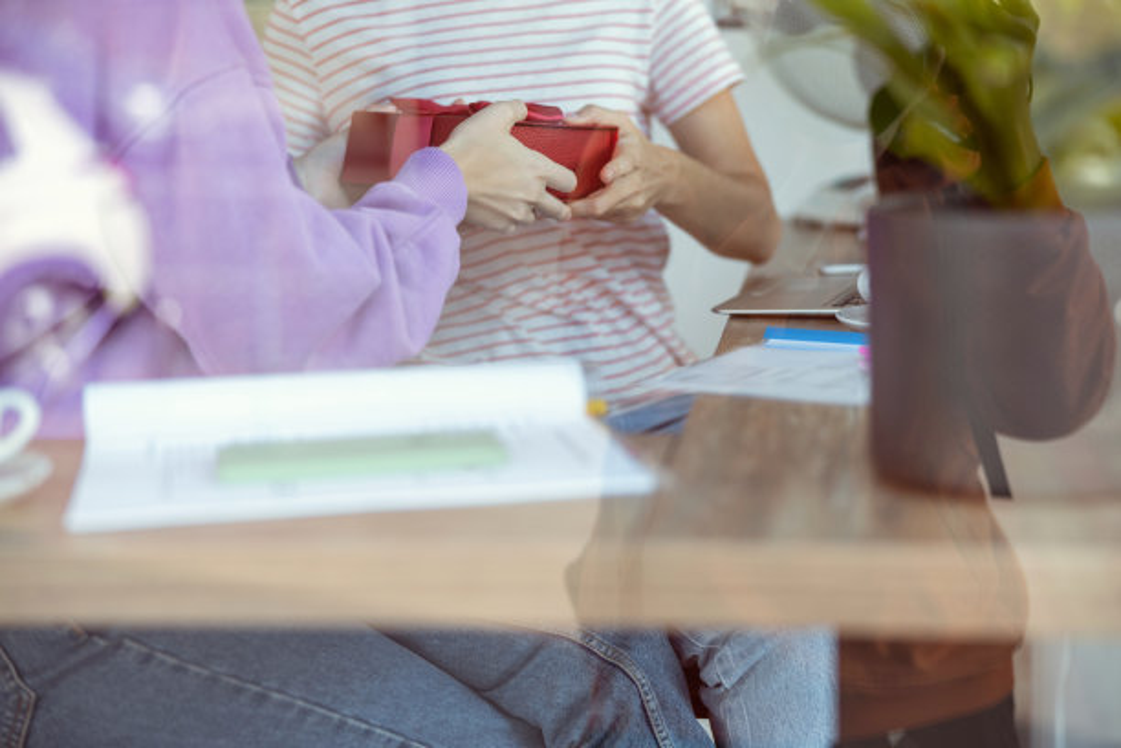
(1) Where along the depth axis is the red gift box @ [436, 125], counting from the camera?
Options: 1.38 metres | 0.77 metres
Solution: 1.38 metres
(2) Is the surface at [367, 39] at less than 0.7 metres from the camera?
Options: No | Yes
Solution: No
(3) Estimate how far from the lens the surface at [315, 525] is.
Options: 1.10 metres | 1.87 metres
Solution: 1.10 metres
